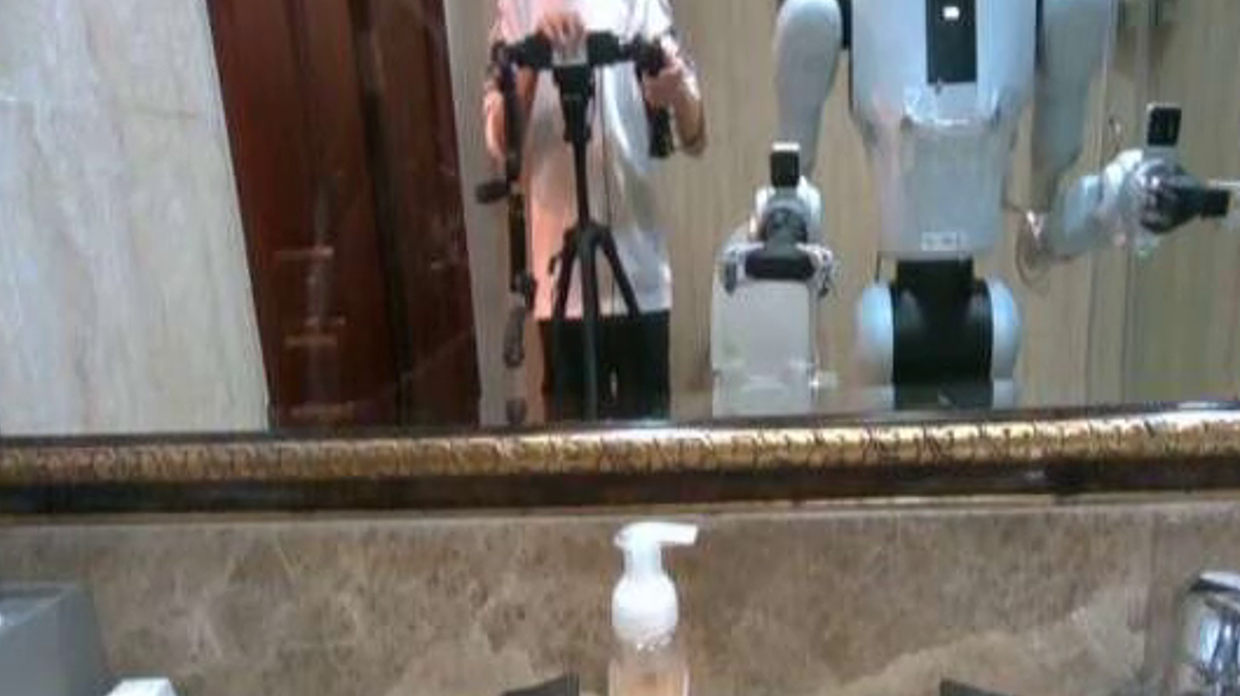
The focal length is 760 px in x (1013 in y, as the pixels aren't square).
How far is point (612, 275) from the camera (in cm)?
164.5
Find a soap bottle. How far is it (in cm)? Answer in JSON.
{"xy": [643, 662], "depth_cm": 47.0}
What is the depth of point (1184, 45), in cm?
247.3
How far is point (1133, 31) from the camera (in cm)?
263.3
